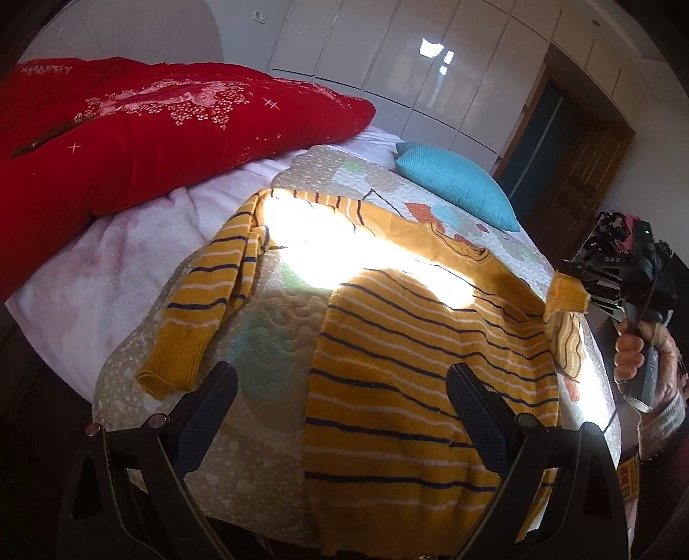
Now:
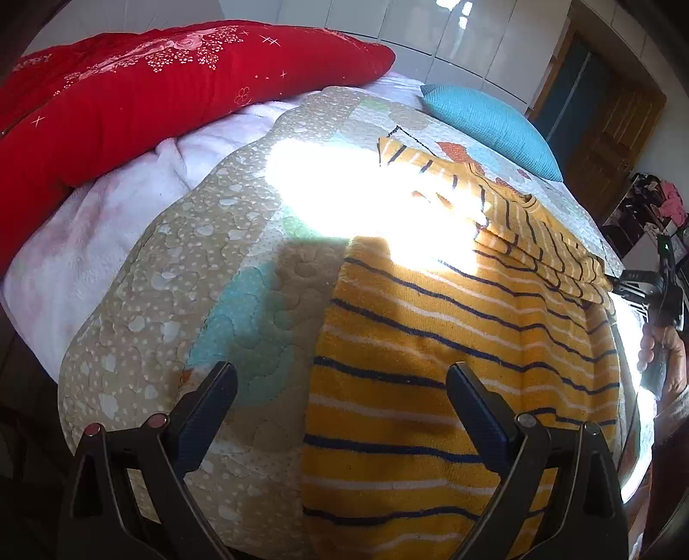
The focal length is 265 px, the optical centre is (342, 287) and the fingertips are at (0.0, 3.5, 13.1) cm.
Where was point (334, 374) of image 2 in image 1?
[324, 379]
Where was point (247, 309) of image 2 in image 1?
[263, 337]
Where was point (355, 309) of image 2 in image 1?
[337, 340]
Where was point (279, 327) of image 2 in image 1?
[285, 350]
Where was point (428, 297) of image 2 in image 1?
[387, 333]
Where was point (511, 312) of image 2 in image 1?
[454, 344]
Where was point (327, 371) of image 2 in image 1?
[319, 378]
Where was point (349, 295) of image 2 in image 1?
[332, 330]
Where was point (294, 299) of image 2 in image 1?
[294, 332]
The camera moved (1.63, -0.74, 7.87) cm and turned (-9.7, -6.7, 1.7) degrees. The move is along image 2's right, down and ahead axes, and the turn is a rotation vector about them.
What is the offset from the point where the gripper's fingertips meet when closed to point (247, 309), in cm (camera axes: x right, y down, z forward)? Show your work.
Match in image 1: (263, 337)
Lens distortion: small
With the camera's turn undone = (263, 337) rotated by (9.7, 6.7, -1.7) degrees = (298, 293)
Disparity in x = 298 − 247 = 51 px
Pixels from centre = 298 − 342 = -44 px
Depth = (focal length × move right − pixels from centre × move ahead) ÷ disparity = (265 × 1.63 − (-44) × 7.87) ÷ 51 = (431.95 − (-346.28)) ÷ 51 = 778.23 ÷ 51 = 15.3 cm
Right of the camera ≈ -5.7 cm
Down from the camera ≈ 1.3 cm
Offset = (right, down, depth) − fingertips = (-5.7, 1.3, 15.3) − (0.0, 3.5, 13.1) = (-5.7, -2.2, 2.2) cm
Between the fingers? no
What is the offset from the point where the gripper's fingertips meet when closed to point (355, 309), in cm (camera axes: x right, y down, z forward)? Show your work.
Match in image 1: (337, 340)
Lens distortion: small
With the camera's turn undone = (337, 340) rotated by (9.7, 6.7, -1.7) degrees = (369, 294)
Disparity in y = 294 − 309 = -15 px
Pixels from centre = 294 − 287 = 7 px
Depth = (focal length × move down − pixels from centre × move ahead) ÷ disparity = (265 × (-0.74) − 7 × 7.87) ÷ (-15) = (-196.1 − 55.09) ÷ (-15) = -251.19 ÷ (-15) = 16.7 cm
Right of the camera = (x − centre x) × depth ÷ focal length = (355 − 342) × 16.7 ÷ 265 = 0.8 cm
Down from the camera = (y − centre y) × depth ÷ focal length = (309 − 287) × 16.7 ÷ 265 = 1.4 cm
Offset = (right, down, depth) − fingertips = (0.8, 1.4, 16.7) − (0.0, 3.5, 13.1) = (0.8, -2.1, 3.6) cm
Between the fingers? no
